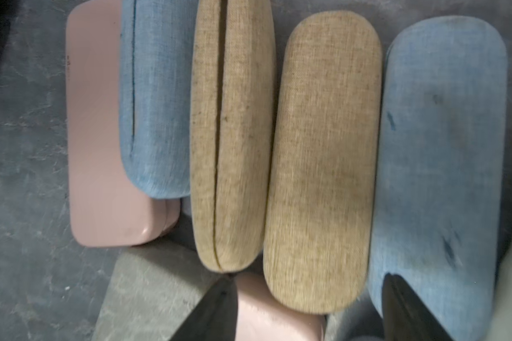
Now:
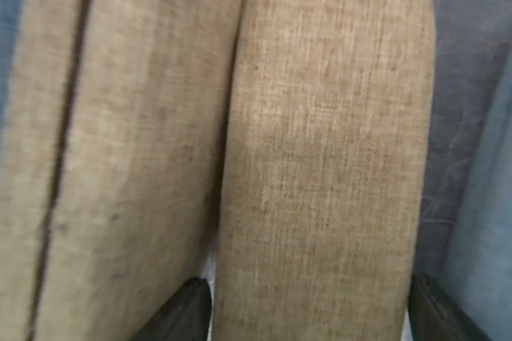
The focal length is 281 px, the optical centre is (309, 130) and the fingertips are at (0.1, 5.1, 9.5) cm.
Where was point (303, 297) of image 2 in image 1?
[316, 188]
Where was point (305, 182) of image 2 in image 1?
[317, 128]
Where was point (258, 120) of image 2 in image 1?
[293, 98]
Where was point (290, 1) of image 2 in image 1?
[309, 43]
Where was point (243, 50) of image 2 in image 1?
[286, 66]
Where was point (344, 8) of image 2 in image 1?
[334, 45]
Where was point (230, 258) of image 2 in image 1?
[279, 168]
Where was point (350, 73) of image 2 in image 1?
[338, 74]
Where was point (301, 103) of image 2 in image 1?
[314, 89]
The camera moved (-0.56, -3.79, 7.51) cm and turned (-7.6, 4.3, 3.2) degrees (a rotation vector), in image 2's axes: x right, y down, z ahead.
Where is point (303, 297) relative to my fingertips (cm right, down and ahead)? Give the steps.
Same point in image 1: (316, 188)
Lens distortion: small
Corrected for the turn = (316, 188) rotated by (7.6, -4.3, -3.2) degrees = (297, 150)
Parallax in y = 150 − 297 = -147 px
Pixels from centre = 150 − 130 = 20 px
Depth = (focal length × move down − pixels from centre × move ahead) ÷ parallax = (281 × (-3.79) − 20 × 7.51) ÷ (-147) = (-1064.99 − 150.2) ÷ (-147) = -1215.19 ÷ (-147) = 8.3 cm
Right of the camera ≈ -0.2 cm
Down from the camera ≈ 4.6 cm
Offset = (right, down, depth) − fingertips = (-0.2, 4.6, 8.3) − (0.1, 5.1, 9.5) = (-0.3, -0.5, -1.2) cm
Between the fingers? maybe
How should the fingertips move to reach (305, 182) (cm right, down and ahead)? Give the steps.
Same point in image 1: (317, 128)
Lens distortion: small
Corrected for the turn = (317, 128) rotated by (7.6, -4.3, -3.2) degrees = (295, 91)
Parallax in y = 91 − 182 = -91 px
Pixels from centre = 91 − 130 = -39 px
Depth = (focal length × move down − pixels from centre × move ahead) ÷ parallax = (281 × (-3.79) − (-39) × 7.51) ÷ (-91) = (-1064.99 − (-292.89)) ÷ (-91) = -772.1 ÷ (-91) = 8.5 cm
Right of the camera = (x − centre x) × depth ÷ focal length = (305 − 309) × 8.5 ÷ 281 = -0.1 cm
Down from the camera = (y − centre y) × depth ÷ focal length = (182 − 130) × 8.5 ÷ 281 = 1.6 cm
Offset = (right, down, depth) − fingertips = (-0.1, 1.6, 8.5) − (0.1, 5.1, 9.5) = (-0.2, -3.5, -1.0) cm
Between the fingers? no
